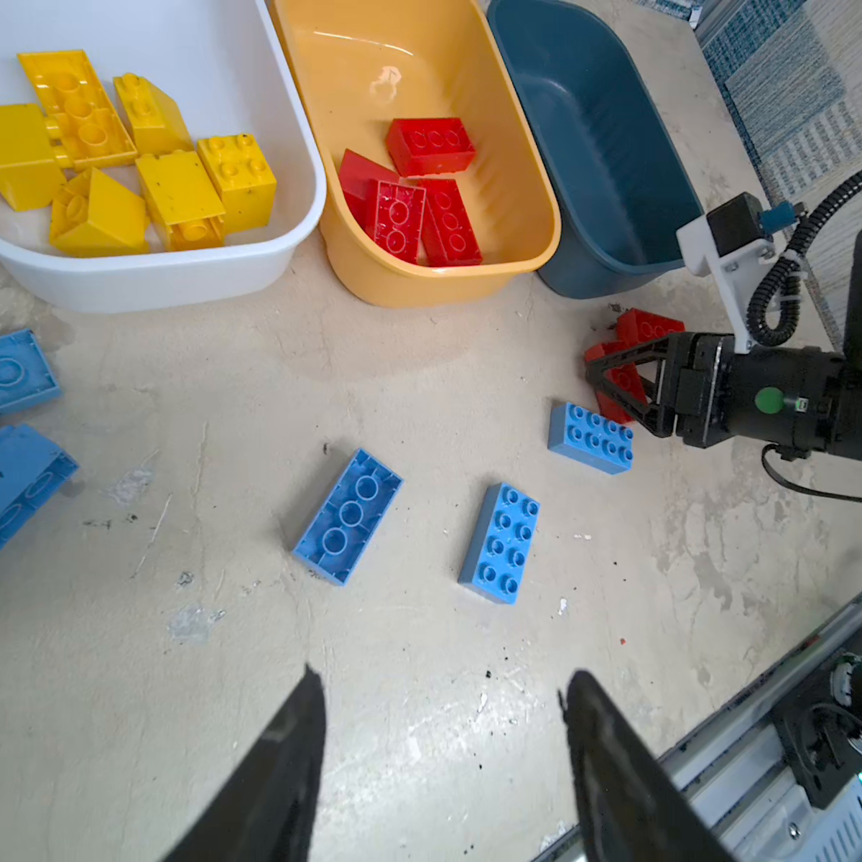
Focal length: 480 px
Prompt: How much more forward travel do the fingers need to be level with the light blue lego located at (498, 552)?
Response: 0.164 m.

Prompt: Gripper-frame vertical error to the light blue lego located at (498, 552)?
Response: 0.111 m down.

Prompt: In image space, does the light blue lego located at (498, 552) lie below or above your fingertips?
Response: Above.

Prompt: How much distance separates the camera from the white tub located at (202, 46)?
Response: 0.319 m.

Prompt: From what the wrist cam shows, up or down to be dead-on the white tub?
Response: Up.

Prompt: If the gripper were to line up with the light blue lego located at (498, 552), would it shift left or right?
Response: Right.

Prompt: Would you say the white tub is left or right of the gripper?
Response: Left.

